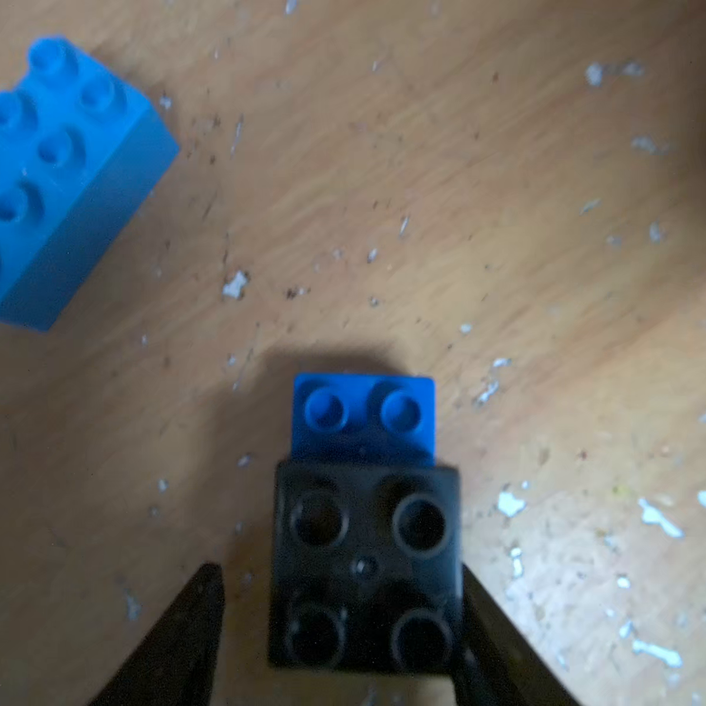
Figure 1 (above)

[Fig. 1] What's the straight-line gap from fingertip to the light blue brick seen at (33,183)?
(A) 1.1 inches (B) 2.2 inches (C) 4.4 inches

(C) 4.4 inches

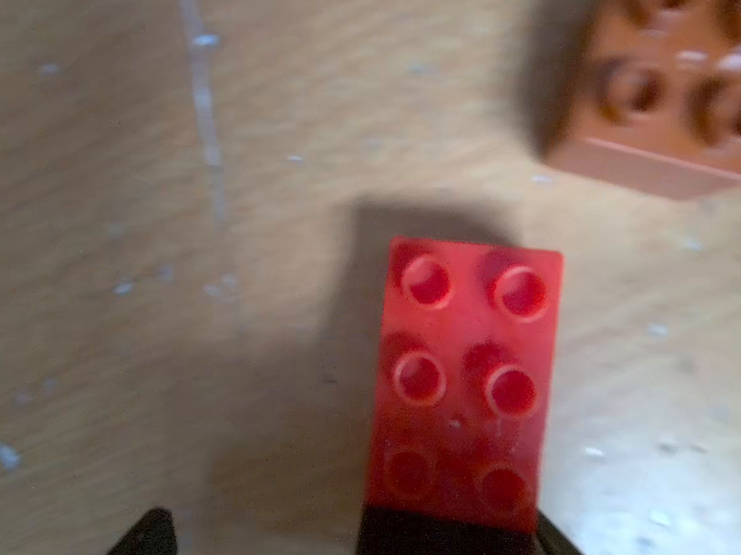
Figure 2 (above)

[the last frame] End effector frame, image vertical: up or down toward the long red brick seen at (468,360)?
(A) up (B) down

(A) up

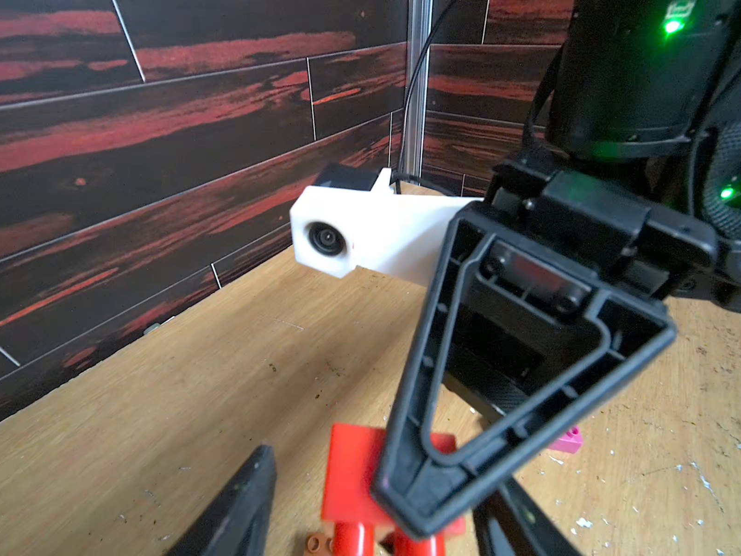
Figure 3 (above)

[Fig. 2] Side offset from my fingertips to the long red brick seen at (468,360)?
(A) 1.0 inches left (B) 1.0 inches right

(B) 1.0 inches right

